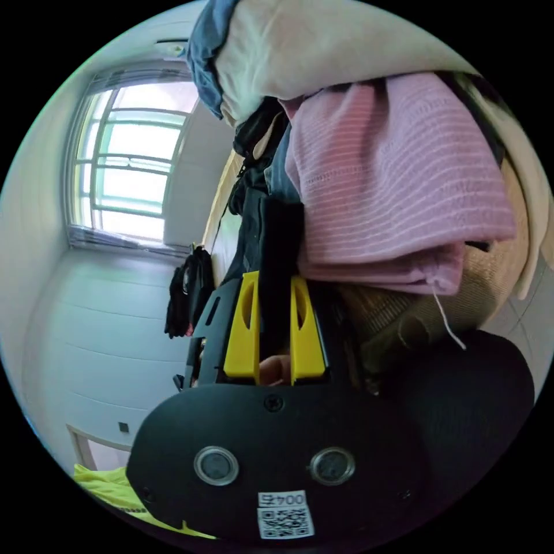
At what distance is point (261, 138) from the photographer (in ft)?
1.051

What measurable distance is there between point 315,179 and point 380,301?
0.359 feet

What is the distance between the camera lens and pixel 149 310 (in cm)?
175.6

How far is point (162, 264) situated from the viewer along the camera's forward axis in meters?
2.390

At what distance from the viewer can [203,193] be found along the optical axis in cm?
203.7

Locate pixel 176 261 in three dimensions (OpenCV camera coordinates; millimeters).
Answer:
(-1777, -381, 2488)

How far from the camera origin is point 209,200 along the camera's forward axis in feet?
6.965

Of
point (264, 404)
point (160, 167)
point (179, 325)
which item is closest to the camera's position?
point (264, 404)

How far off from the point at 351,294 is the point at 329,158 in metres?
0.113

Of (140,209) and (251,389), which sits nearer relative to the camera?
(251,389)

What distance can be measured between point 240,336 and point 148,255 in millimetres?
3214

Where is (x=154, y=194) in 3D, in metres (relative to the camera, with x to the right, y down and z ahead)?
(-1.994, -1.429, 1.919)

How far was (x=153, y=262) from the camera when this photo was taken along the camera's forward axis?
2320mm

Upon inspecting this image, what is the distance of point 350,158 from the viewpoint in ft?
0.297

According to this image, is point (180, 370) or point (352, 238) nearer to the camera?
point (352, 238)

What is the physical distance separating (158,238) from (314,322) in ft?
10.643

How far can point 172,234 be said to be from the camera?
89.96 inches

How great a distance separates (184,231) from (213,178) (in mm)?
973

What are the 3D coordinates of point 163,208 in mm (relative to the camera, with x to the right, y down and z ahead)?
(-1806, -1175, 2003)

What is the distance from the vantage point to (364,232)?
9.0cm

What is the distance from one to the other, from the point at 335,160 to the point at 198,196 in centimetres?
259.7

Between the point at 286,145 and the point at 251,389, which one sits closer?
the point at 251,389

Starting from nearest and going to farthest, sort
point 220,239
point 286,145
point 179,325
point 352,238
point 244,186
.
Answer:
point 352,238 < point 286,145 < point 244,186 < point 220,239 < point 179,325
